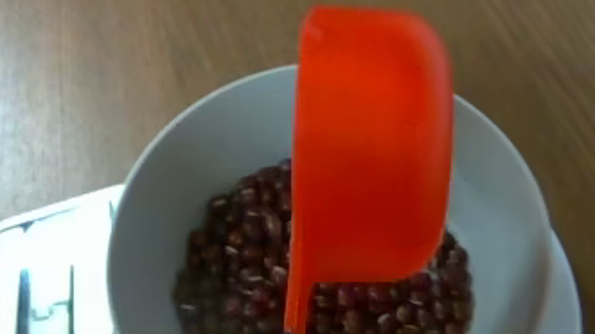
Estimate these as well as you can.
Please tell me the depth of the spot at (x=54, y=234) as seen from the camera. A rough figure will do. about 244 mm
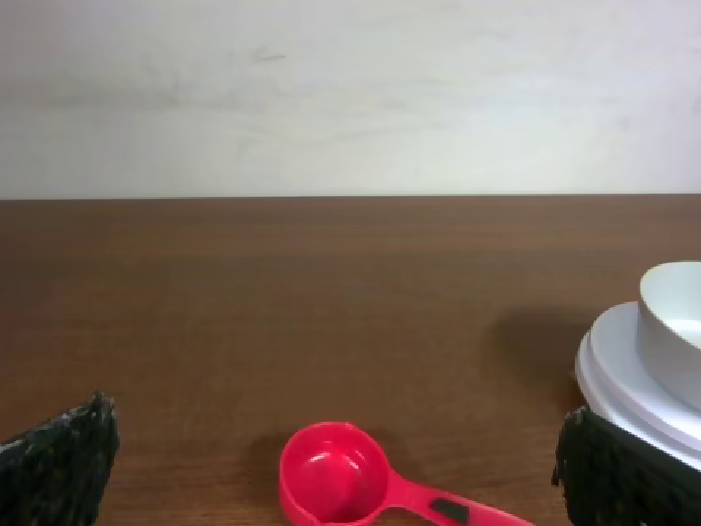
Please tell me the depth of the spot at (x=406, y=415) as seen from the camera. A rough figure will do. about 314 mm
